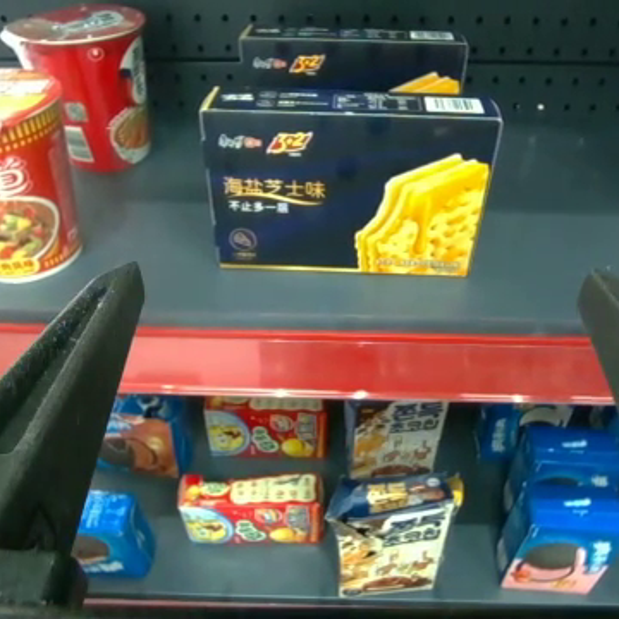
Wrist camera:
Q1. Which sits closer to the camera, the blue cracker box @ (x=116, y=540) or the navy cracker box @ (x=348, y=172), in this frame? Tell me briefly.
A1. The navy cracker box is nearer the lens.

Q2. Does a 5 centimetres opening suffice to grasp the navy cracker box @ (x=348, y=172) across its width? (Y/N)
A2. N

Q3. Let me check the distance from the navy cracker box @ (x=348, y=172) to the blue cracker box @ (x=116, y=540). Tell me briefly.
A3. It's about 45.2 centimetres.

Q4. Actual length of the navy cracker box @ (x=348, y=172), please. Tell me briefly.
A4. 15.3 centimetres.

